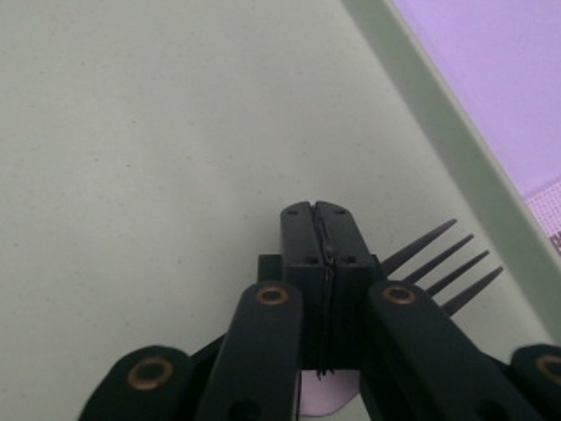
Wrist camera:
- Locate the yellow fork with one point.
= No yellow fork in view
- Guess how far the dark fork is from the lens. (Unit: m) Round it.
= 0.12
